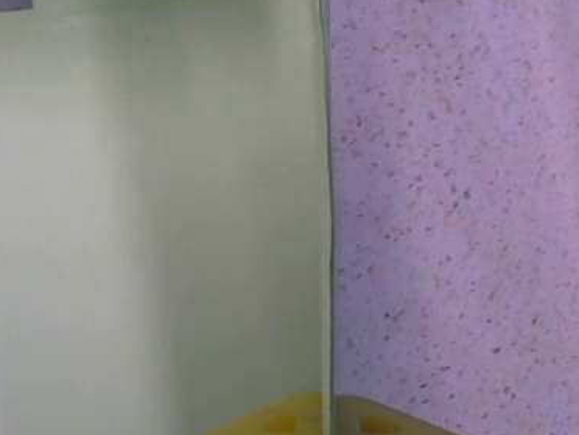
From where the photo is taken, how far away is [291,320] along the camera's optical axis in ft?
0.52

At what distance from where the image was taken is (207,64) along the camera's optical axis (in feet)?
0.54

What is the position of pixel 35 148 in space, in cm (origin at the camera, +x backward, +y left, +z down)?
(-15.7, 6.4, -1.7)

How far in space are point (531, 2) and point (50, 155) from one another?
0.777 ft

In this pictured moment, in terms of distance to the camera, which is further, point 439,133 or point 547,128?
point 547,128

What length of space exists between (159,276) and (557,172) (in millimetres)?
221

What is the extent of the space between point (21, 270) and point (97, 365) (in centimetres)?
3.1

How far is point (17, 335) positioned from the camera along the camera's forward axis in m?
0.16

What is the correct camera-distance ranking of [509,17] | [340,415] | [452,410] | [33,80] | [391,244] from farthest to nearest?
1. [509,17]
2. [452,410]
3. [391,244]
4. [33,80]
5. [340,415]

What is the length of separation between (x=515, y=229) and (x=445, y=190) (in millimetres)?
53

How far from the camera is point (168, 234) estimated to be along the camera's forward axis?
0.16 m

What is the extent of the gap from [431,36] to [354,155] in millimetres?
67

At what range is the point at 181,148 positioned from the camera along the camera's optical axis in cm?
16.5

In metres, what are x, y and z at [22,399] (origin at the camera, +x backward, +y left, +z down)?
(-0.156, 0.066, 0.045)

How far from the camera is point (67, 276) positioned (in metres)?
0.16

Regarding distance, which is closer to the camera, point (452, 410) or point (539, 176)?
point (452, 410)

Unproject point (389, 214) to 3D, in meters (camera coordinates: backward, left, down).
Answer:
(-0.230, -0.038, -0.001)

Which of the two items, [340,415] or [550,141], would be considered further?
[550,141]

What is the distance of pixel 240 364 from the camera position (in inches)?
6.35

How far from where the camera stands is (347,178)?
0.22 metres

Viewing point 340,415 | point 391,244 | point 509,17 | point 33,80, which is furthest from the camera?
point 509,17

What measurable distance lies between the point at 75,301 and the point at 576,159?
26.0cm

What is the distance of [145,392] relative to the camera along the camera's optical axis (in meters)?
0.16
